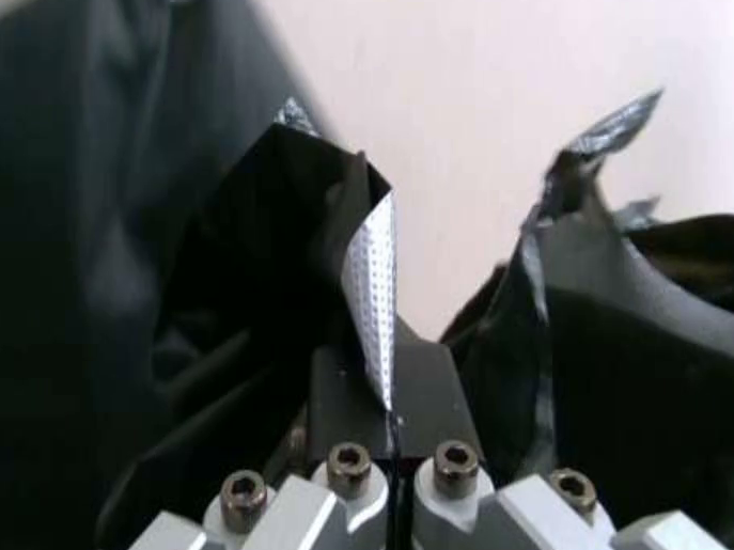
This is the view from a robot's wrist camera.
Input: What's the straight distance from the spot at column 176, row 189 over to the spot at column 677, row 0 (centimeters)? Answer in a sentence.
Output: A straight line from the spot at column 176, row 189 to the spot at column 677, row 0 would be 71.9 cm long.
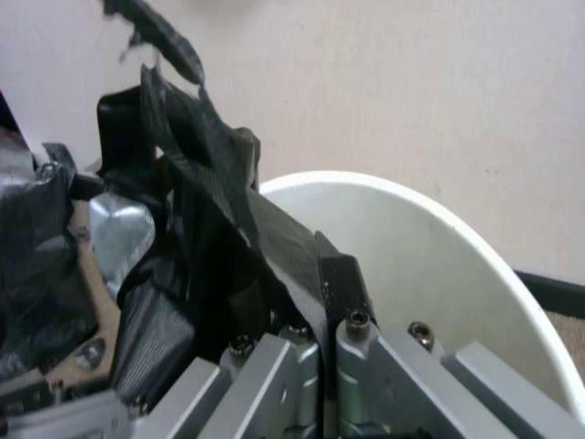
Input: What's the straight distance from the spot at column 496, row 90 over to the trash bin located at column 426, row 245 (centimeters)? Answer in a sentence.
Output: A straight line from the spot at column 496, row 90 to the trash bin located at column 426, row 245 would be 25.7 cm long.
